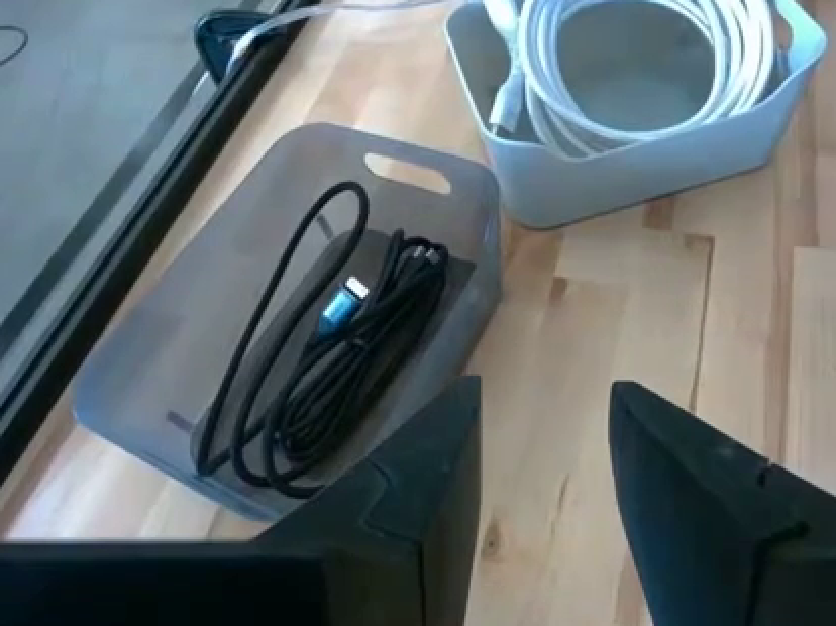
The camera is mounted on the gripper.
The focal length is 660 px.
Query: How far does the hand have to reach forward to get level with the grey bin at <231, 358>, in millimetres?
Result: 247 millimetres
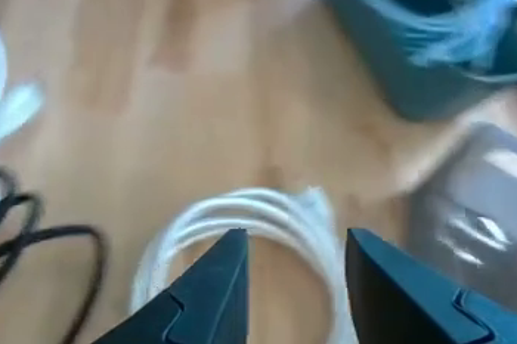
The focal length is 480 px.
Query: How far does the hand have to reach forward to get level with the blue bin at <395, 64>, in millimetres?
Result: 330 millimetres
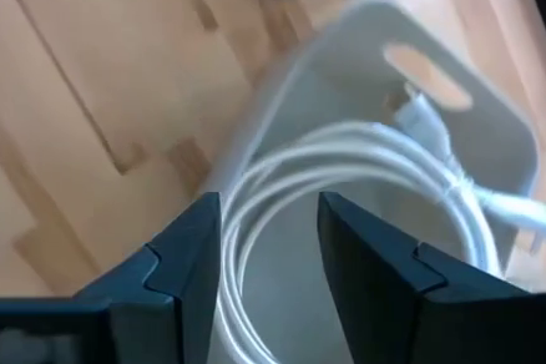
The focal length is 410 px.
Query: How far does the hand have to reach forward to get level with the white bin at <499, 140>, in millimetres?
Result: 107 millimetres
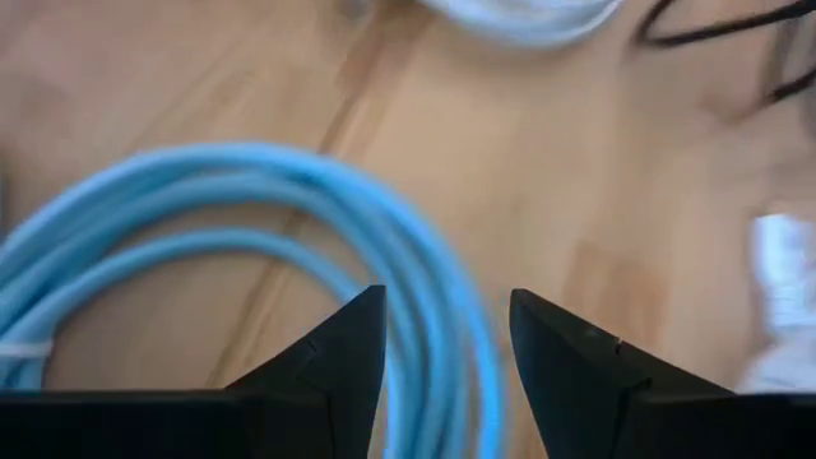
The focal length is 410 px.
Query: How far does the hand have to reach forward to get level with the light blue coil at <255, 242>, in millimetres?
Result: 31 millimetres
